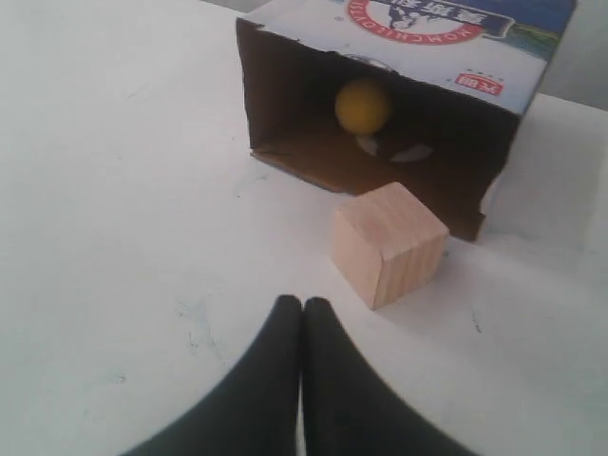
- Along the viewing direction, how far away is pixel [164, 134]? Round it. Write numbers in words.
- twenty inches
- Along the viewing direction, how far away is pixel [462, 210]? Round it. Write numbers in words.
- seventeen inches
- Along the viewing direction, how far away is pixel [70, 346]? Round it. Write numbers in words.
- thirteen inches
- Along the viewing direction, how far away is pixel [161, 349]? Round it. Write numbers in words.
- thirteen inches
